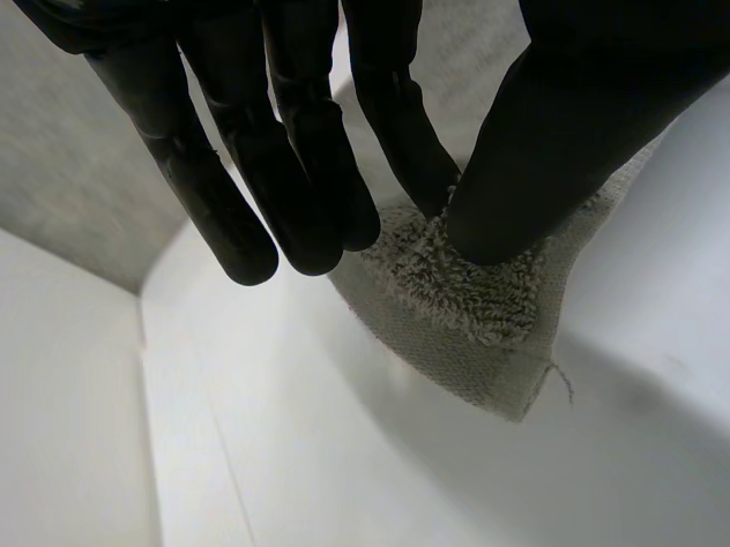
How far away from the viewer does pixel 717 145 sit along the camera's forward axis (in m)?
0.183

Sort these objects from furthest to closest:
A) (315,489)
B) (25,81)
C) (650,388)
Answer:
(25,81), (315,489), (650,388)

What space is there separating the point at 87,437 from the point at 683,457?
1.235 ft

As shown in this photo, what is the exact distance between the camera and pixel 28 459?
0.295 m

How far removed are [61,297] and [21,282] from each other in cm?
3.8

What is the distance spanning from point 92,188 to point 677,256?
0.602 metres

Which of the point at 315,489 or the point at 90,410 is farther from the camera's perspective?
the point at 90,410

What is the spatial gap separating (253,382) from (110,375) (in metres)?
0.191

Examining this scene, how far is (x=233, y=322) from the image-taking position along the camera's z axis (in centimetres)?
37.9

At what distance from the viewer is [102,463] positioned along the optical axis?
32.9cm

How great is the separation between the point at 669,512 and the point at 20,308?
1.652ft

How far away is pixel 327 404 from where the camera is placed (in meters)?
0.258

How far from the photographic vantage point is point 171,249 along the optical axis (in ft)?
1.995

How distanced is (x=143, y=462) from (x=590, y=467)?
329 millimetres

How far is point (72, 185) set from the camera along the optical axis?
21.44 inches

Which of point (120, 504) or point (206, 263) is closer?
point (120, 504)

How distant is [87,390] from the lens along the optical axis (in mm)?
384

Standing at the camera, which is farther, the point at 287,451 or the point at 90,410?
the point at 90,410

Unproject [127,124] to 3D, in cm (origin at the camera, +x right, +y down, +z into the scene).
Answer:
(-28.6, -18.1, 54.5)

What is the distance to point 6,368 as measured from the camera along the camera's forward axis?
0.347 meters

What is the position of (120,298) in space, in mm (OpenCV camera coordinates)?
(-311, 32, 574)

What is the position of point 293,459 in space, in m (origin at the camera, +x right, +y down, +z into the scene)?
(-0.040, 0.106, 0.255)

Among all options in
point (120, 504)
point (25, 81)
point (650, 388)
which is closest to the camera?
point (650, 388)
